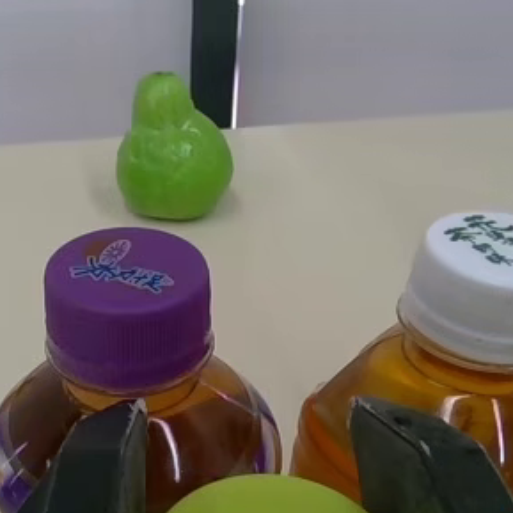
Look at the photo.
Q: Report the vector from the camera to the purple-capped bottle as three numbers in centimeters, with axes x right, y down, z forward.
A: -1.1, -0.7, 11.2
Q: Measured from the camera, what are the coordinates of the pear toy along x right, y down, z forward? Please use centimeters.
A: -1.2, -11.9, 42.2
